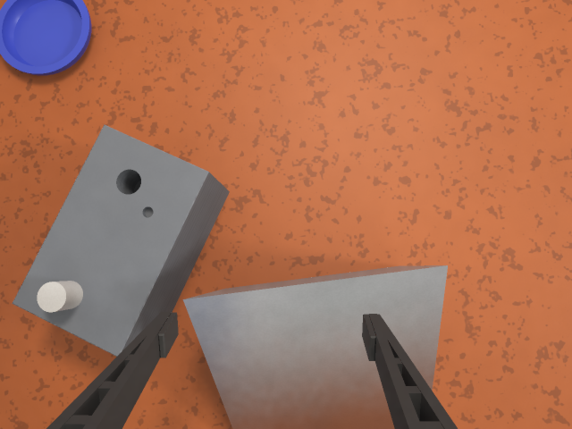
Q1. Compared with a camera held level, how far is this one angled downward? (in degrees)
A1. approximately 83 degrees

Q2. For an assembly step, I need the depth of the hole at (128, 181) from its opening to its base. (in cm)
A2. approximately 2.2 cm

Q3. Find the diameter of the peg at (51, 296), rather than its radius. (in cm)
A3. approximately 1.3 cm

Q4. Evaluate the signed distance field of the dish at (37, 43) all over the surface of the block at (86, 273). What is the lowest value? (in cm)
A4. approximately 7.3 cm

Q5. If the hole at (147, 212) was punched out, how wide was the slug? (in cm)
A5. approximately 0.5 cm

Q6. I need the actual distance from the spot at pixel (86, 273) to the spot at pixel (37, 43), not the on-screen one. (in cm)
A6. approximately 17.0 cm

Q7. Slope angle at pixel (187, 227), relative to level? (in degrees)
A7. approximately 89 degrees

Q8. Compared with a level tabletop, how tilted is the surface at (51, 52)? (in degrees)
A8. approximately 0 degrees

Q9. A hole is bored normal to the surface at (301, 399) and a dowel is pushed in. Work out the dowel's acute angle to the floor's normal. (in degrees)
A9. approximately 43 degrees

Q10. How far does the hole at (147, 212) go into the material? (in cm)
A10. approximately 0.4 cm

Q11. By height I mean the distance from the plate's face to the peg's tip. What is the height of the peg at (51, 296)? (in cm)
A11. approximately 1.4 cm

